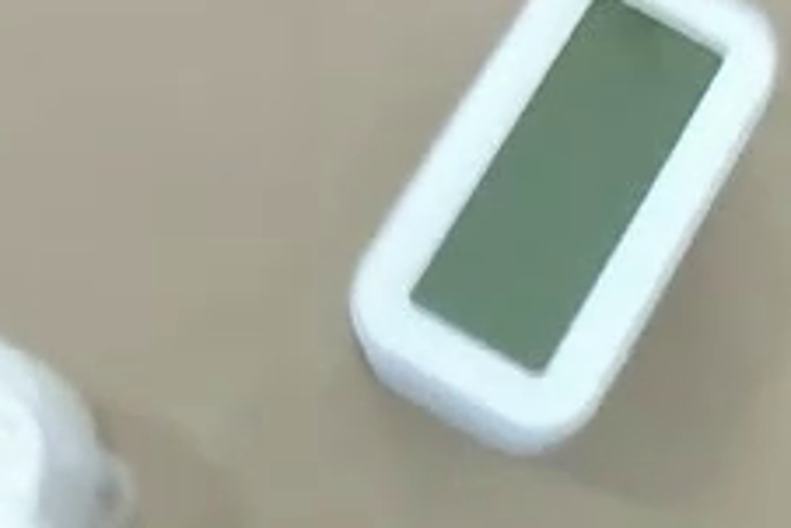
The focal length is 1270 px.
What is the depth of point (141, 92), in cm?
38.6
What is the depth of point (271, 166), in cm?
38.1
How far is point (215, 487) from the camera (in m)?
0.365
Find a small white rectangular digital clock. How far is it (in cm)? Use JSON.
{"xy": [533, 239], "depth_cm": 32.6}
